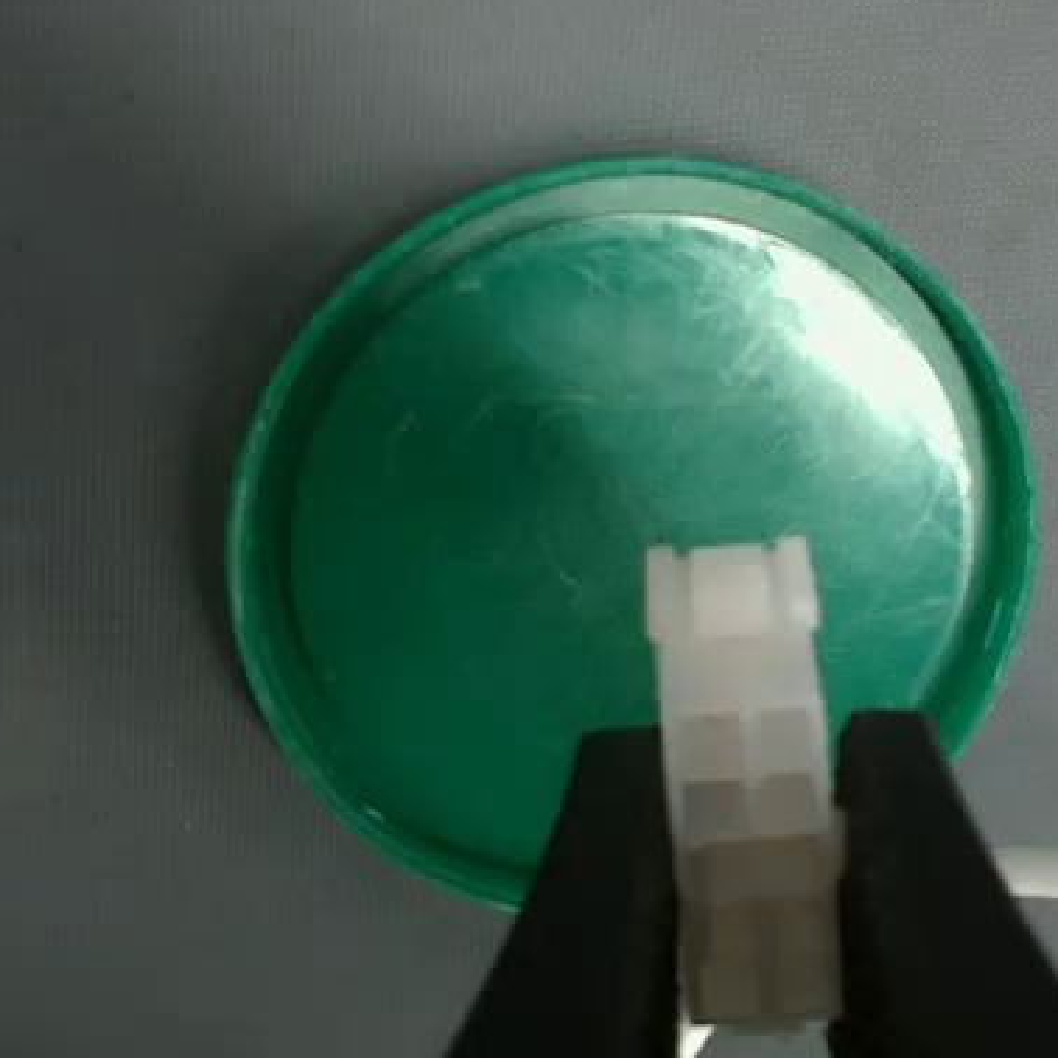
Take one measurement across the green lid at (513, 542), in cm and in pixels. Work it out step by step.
Real span ≈ 8.4 cm
Endpoints: (236, 638), (1000, 375)
Span in pixels = √((1000 - 236)² + (638 - 375)²) = 808 px
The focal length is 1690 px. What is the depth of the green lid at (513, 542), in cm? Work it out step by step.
Distance = focal length · real span / span in pixels = 1690 · 8.4 / 808 = 17.6 cm
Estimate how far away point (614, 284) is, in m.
0.172
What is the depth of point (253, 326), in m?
0.175
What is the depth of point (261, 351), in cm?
17.5
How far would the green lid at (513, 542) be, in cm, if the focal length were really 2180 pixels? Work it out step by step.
Distance = focal length · real span / span in pixels = 2180 · 8.4 / 808 = 22.7 cm
